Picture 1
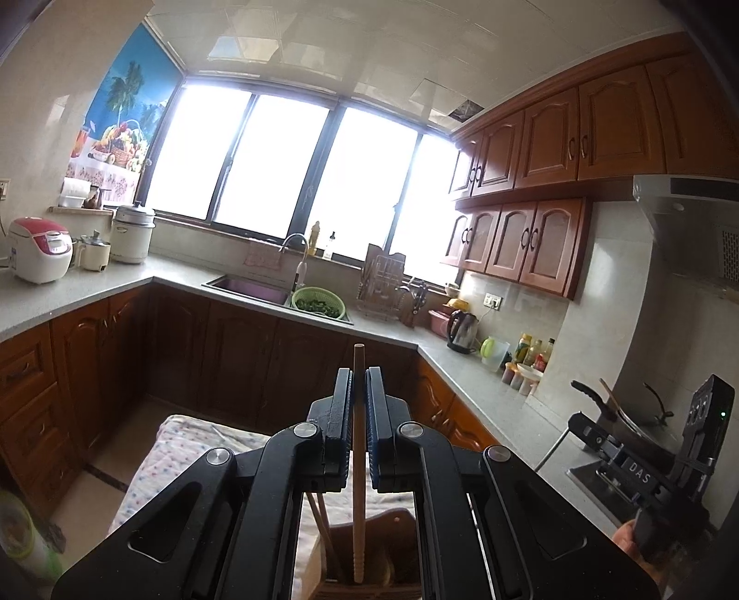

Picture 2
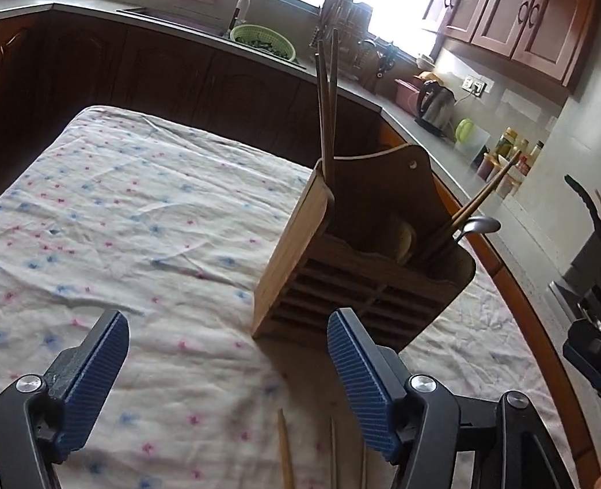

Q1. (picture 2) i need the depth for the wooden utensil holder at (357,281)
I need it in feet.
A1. 0.9

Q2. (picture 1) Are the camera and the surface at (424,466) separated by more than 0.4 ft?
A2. no

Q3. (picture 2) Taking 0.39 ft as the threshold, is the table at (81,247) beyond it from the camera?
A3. yes

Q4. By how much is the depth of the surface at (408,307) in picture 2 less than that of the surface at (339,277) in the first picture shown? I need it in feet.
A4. 5.2

